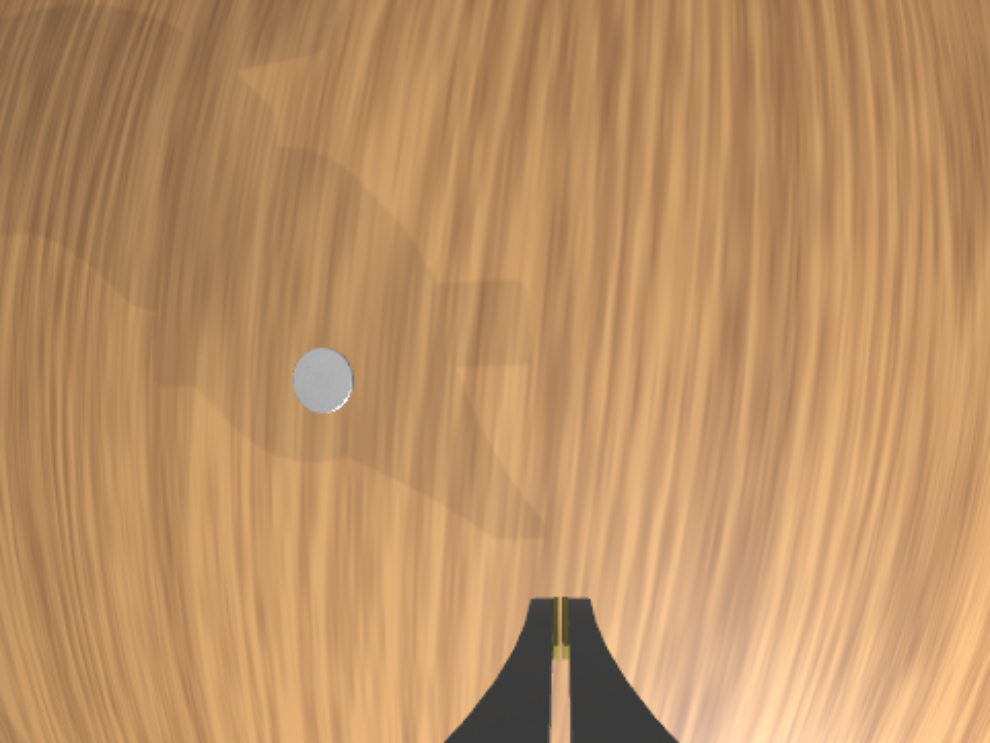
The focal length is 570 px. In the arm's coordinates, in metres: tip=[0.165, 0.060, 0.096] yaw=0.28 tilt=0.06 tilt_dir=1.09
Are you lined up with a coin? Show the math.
Coin: at (324, 379)
Going straight down, the gripper lands at: (557, 571)
Gap right in the image ≈ -0.072 m
Gap up in the image ≈ 0.063 m
Image right, in the arm's axes = (cos(yaw), sin(yaw)) = (cos(0.28), sin(0.28)) = (0.961, 0.276)
Image up, in the arm's axes = (-sin(yaw), cos(yaw)) = (-0.276, 0.961)
Move = gap right * image right + gap up * image up = -0.072 * (0.961, 0.276) + 0.063 * (-0.276, 0.961) = (-0.087, 0.041) m
Goal = tip + move = (0.165, 0.060) + (-0.087, 0.041) = (0.078, 0.101) m
Length of the move = sqrt((-0.087)^2 + 0.041^2) = 0.096 m
Lined up (within 0.02 m)? 0.096 >= 0.02, so no
